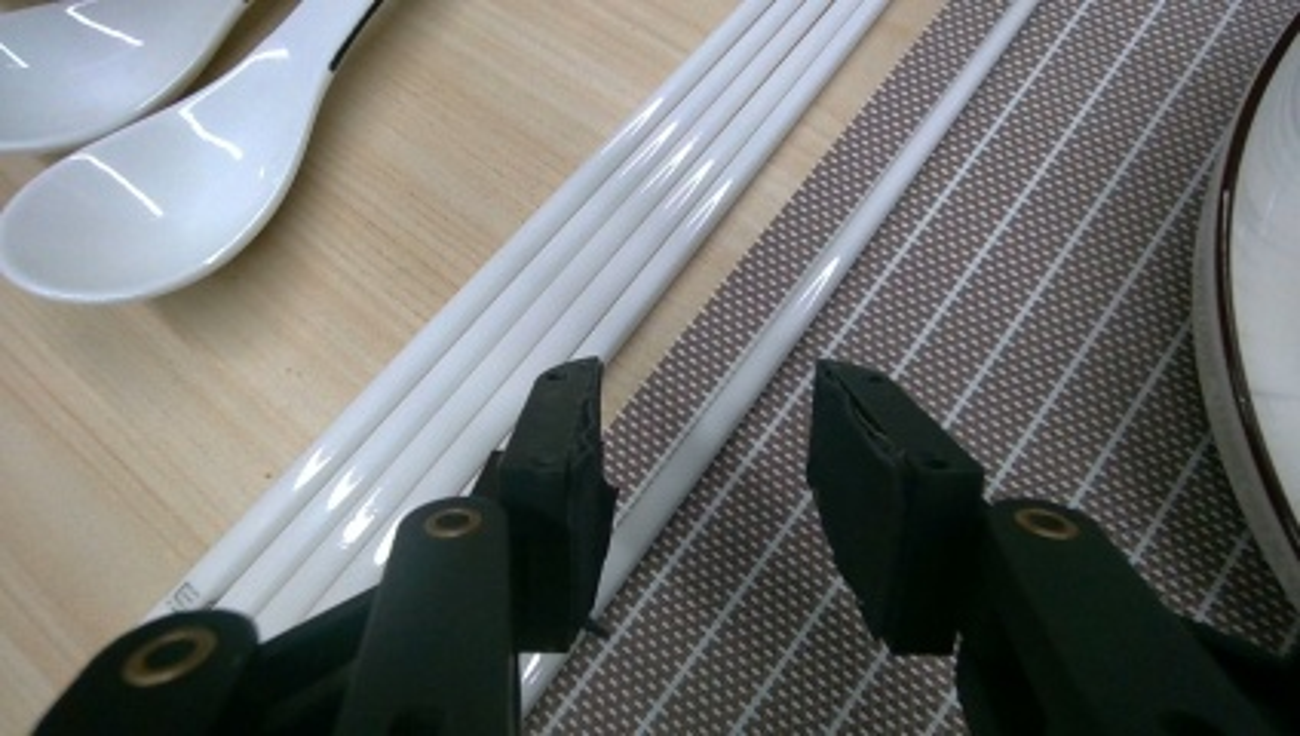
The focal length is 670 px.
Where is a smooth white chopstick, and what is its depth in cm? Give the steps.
Position in the image: (642, 268)
Edges: (582, 292), (629, 332)
Apparent size = sqrt((629 - 582)**2 + (332 - 292)**2) = 62 px
Real size ~ 1.2 cm
Distance = focal length * real size / apparent size = 670 * 1.2 / 62 = 13.0 cm
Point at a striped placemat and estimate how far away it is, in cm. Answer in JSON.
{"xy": [1013, 299], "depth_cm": 13.0}
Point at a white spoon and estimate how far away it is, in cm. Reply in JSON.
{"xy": [127, 222], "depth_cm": 13.1}
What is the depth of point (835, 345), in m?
0.130
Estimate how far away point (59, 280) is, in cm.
12.1
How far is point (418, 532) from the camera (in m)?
0.065
